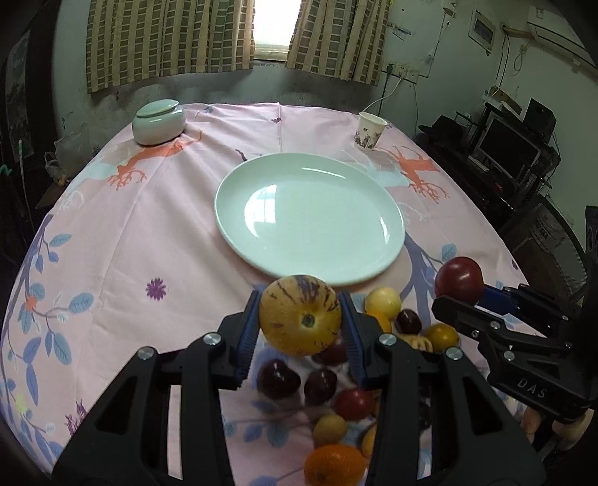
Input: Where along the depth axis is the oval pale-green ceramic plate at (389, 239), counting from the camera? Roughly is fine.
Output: approximately 29 centimeters
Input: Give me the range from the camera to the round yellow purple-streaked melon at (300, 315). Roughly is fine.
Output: approximately 10 centimeters
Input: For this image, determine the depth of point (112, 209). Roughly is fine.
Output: approximately 27 centimeters
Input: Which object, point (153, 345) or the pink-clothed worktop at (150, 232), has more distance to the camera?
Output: the pink-clothed worktop at (150, 232)
